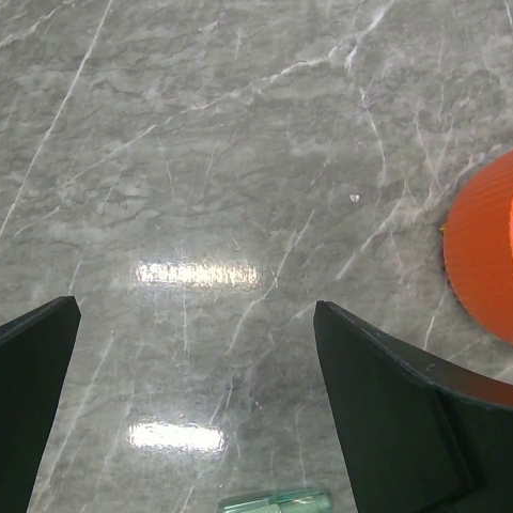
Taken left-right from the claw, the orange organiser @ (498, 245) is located 169 millimeters right.
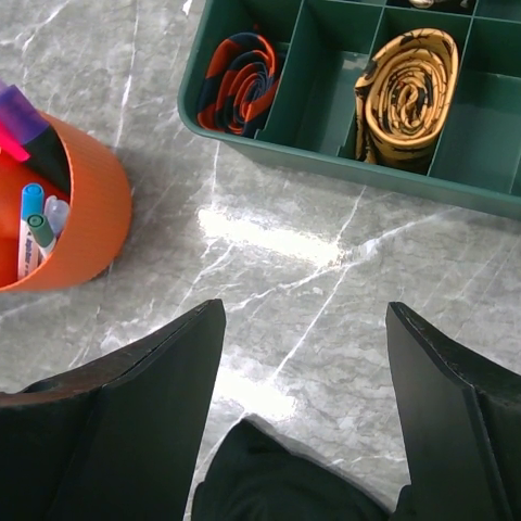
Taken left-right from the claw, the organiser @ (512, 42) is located 135 millimeters right.
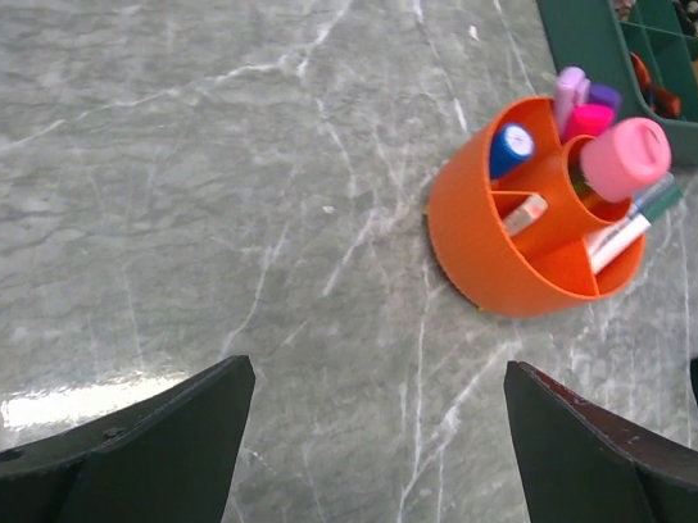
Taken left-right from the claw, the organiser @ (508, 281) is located 74 millimeters right.
